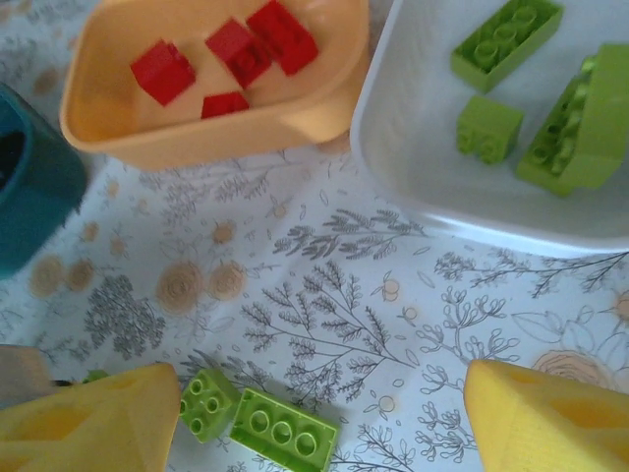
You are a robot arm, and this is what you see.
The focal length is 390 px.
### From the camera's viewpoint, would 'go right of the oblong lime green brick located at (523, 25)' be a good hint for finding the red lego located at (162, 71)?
no

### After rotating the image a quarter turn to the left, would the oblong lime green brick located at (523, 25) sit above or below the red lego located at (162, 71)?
above

